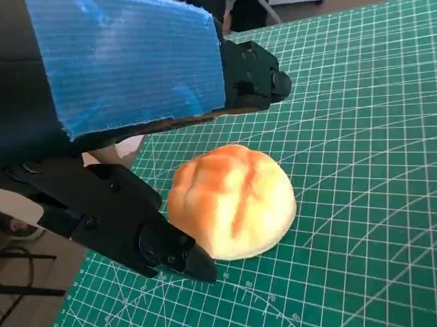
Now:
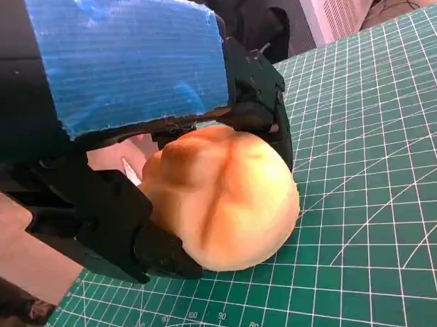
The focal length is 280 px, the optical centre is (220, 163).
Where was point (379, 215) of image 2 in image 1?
[359, 201]
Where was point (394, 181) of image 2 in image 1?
[373, 174]
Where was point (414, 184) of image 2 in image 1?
[387, 179]
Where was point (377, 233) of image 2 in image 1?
[356, 215]
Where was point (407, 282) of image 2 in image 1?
[371, 252]
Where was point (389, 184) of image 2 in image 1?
[369, 176]
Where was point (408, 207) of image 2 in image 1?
[381, 196]
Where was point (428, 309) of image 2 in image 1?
[380, 269]
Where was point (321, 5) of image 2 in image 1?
out of view
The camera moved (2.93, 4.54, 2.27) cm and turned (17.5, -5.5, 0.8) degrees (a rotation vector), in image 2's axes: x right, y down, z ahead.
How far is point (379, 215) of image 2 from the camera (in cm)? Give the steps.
Match in image 1: (359, 201)
Lens distortion: small
Corrected for the turn = (359, 201) rotated by (-17.5, 5.5, -0.8) degrees = (412, 298)
Parallax in y = 298 - 215 = 83 px
Pixels from centre = 298 - 163 = 135 px
Depth = (focal length × move down - pixels from centre × move ahead) / parallax = (280 × 4.54 - 135 × 2.27) / 83 = (1271.2 - 306.45) / 83 = 964.75 / 83 = 11.6 cm
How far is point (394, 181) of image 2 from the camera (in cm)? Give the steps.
Match in image 1: (373, 174)
Lens distortion: small
Corrected for the turn = (373, 174) rotated by (-17.5, 5.5, -0.8) degrees = (422, 265)
Parallax in y = 265 - 181 = 84 px
Pixels from centre = 265 - 163 = 102 px
Depth = (focal length × move down - pixels from centre × move ahead) / parallax = (280 × 4.54 - 102 × 2.27) / 84 = (1271.2 - 231.54) / 84 = 1039.66 / 84 = 12.4 cm
